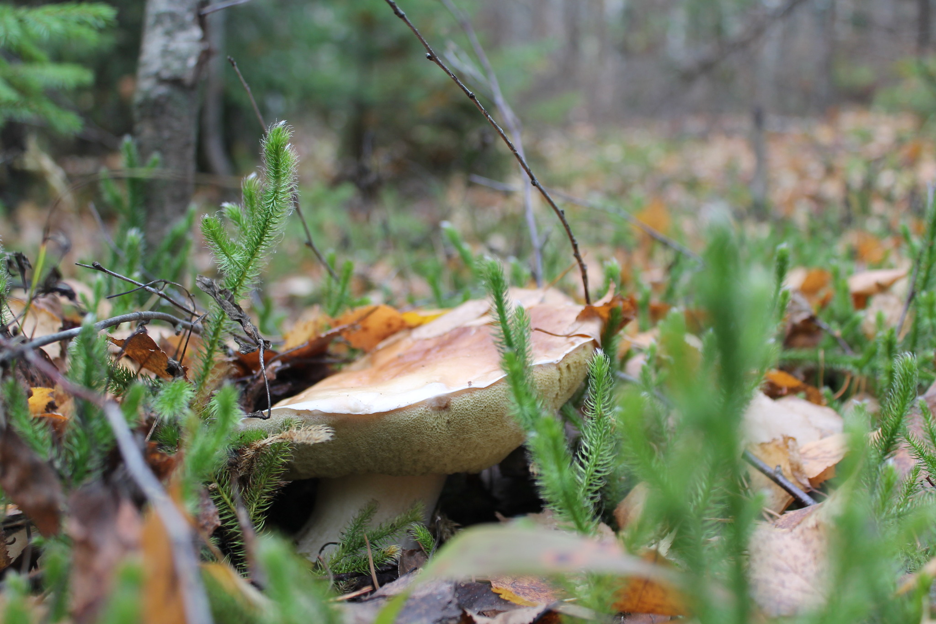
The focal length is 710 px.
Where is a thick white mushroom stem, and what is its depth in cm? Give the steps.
Pixel: (360, 495)
Endpoints: (299, 534), (444, 476)
Size in the image = √((444 − 299)² + (534 − 476)²) = 156 px
Actual size ≈ 6.4 cm
Depth = focal length × actual size ÷ size in the image = 710 × 6.4 ÷ 156 = 29.1 cm
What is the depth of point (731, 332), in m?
0.149
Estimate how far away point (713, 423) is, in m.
0.153
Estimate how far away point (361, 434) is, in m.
0.242
